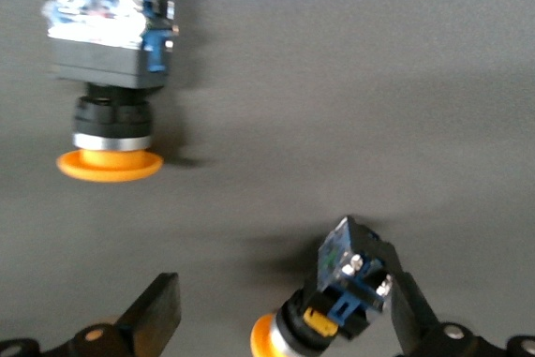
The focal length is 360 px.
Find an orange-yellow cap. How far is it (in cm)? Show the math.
Location: (107, 166)
Edges: (109, 151), (109, 182)
Span in the image = 182 - 151 = 31 px
Physical span ≈ 1.2 cm
Distance from the camera = focal length * physical span / span in the image = 360 * 1.2 / 31 = 13.9 cm
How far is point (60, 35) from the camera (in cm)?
12.9
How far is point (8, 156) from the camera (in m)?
0.174
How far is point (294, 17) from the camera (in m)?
0.151
